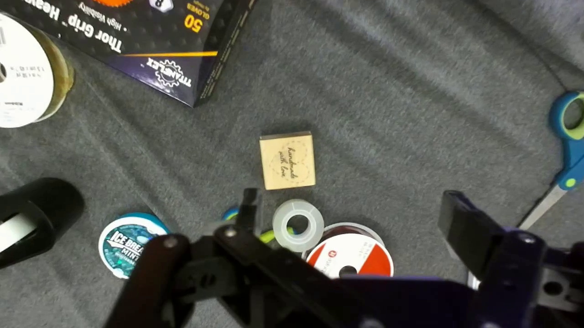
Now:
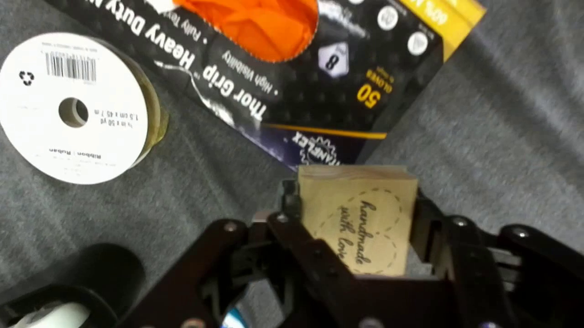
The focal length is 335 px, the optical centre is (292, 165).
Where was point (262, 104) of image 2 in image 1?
[117, 39]
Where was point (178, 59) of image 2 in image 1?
[48, 13]
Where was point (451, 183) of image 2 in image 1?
[310, 97]
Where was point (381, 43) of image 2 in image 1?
out of view
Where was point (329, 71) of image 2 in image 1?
[159, 7]
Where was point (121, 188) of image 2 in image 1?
[49, 131]
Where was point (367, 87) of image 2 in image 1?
[190, 17]
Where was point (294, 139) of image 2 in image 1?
[148, 64]
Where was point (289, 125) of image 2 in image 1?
[141, 54]
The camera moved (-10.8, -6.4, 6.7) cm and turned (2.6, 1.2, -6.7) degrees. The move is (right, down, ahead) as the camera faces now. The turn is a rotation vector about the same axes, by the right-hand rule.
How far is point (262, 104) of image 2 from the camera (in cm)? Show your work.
Same point in image 1: (117, 39)
Lens distortion: small
With the camera's turn undone = (117, 39) rotated by (-2.6, -1.2, 6.7) degrees = (126, 35)
Shift in x = 126 - 262 = -136 px
Pixels from centre = 126 - 292 = -166 px
Depth = (focal length × move right - pixels from centre × move ahead) / shift = (335 × (-10.8) - (-166) × 6.7) / (-136) = (-3618 - (-1112.2)) / (-136) = -2505.8 / (-136) = 18.4 cm
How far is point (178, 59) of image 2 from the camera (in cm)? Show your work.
Same point in image 1: (48, 13)
Lens distortion: small
With the camera's turn undone = (48, 13) rotated by (-2.6, -1.2, 6.7) degrees = (61, 1)
Shift in x = 61 - 178 = -117 px
Pixels from centre = 61 - 292 = -231 px
Depth = (focal length × move right - pixels from centre × move ahead) / shift = (335 × (-10.8) - (-231) × 6.7) / (-117) = (-3618 - (-1547.7)) / (-117) = -2070.3 / (-117) = 17.7 cm
